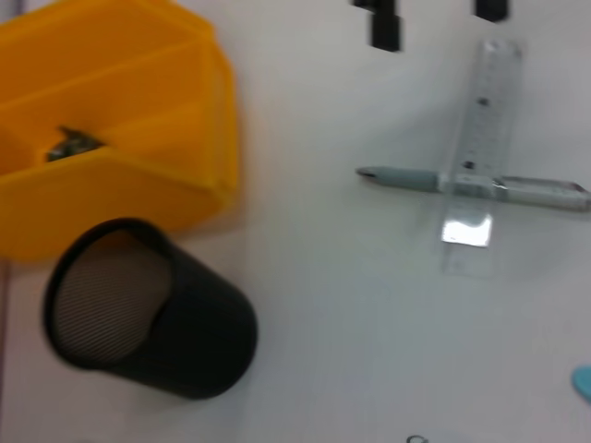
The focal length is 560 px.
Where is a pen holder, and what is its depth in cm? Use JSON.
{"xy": [186, 342], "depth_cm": 29.7}
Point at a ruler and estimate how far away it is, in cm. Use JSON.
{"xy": [485, 111], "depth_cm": 36.3}
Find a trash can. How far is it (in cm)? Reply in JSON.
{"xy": [139, 176], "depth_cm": 33.5}
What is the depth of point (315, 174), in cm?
39.7
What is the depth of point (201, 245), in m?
0.409
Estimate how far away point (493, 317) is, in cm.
31.5
